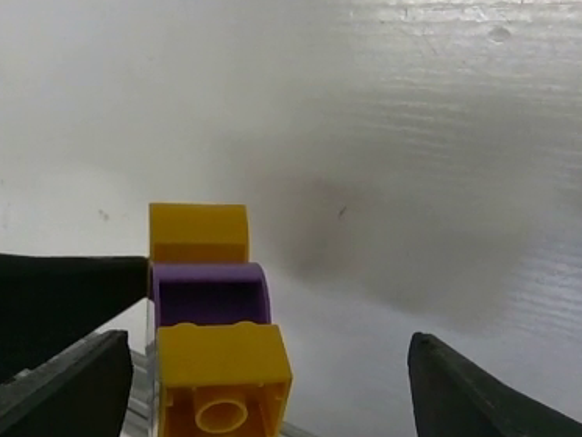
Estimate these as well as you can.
- At what distance from the camera does the spot at pixel 529,152 appear? Roughly is fine.
- It's 178 mm away.
- What is the depth value of the spot at pixel 289,266? Roughly is fine.
- It's 255 mm away.
- quick q: the spot at pixel 219,44 farther from cam than the spot at pixel 49,411? True or false?
- True
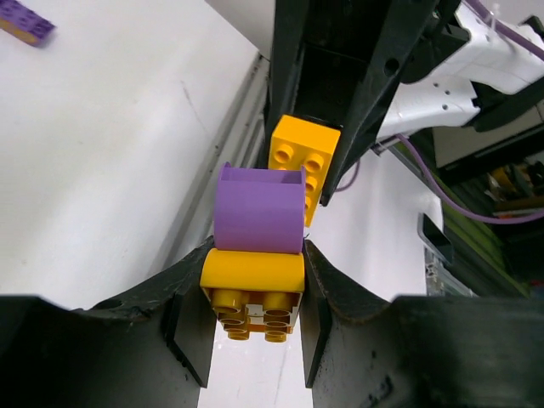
- At what distance from the camera does the spot at pixel 525,126 appear? Roughly is fine.
- It's 2794 mm away.
- What is the depth value of the spot at pixel 318,92? Roughly is fine.
- It's 223 mm away.
- quick q: the spot at pixel 407,246 farther from cam than the spot at pixel 285,127? True or false?
- True
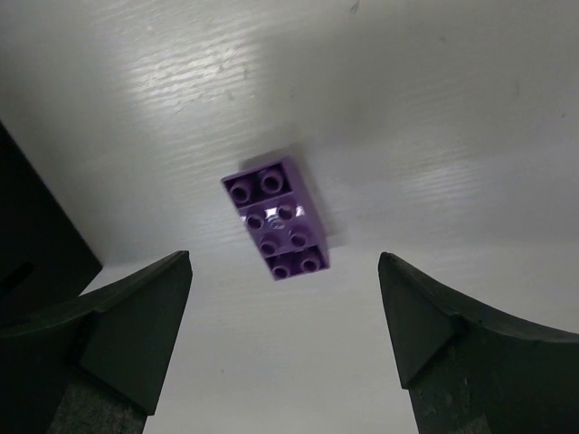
- At what distance from the camera does the spot at pixel 80,271 appear? Roughly is fine.
- It's 209 mm away.
- What is the depth value of the spot at pixel 398,306? Roughly is fine.
- It's 118 mm away.
- quick q: the spot at pixel 207,42 farther from cam than the spot at pixel 101,413? True or false?
- True
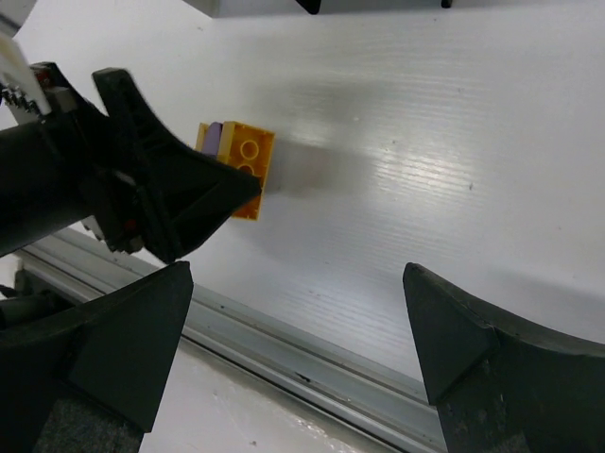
- At what distance from the camera does the spot at pixel 200,70 appear? Roughly is fine.
- It's 348 mm away.
- What is the depth value of the spot at pixel 459,157? Roughly is fine.
- It's 237 mm away.
- quick q: the spot at pixel 77,415 farther from cam than the spot at pixel 199,60? True or false?
- False
